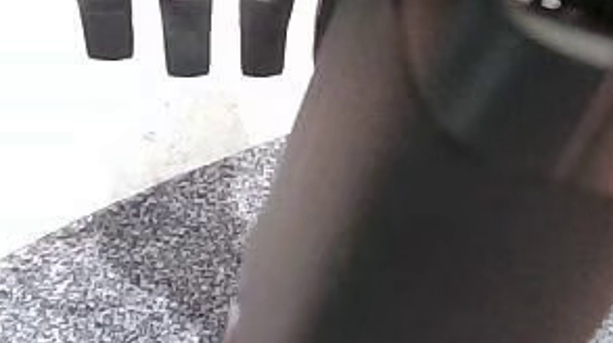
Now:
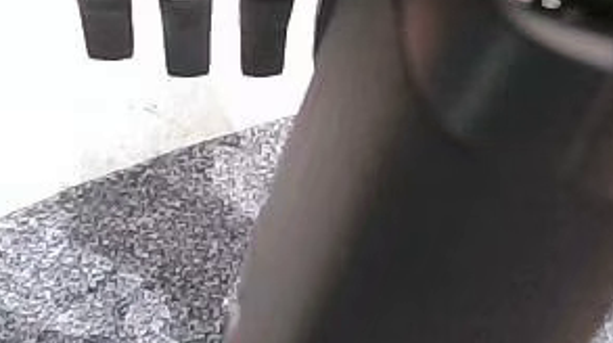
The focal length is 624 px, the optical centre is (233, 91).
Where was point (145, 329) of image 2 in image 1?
out of view
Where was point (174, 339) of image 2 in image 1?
out of view
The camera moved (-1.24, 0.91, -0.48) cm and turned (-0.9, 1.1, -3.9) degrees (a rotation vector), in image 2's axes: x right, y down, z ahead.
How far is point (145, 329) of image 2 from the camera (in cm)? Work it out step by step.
Match in image 1: out of view, so can't triangulate
Depth by eye ≈ 45.8 cm
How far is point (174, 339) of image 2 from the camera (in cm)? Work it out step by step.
Match in image 1: out of view, so can't triangulate
Depth by eye ≈ 45.8 cm
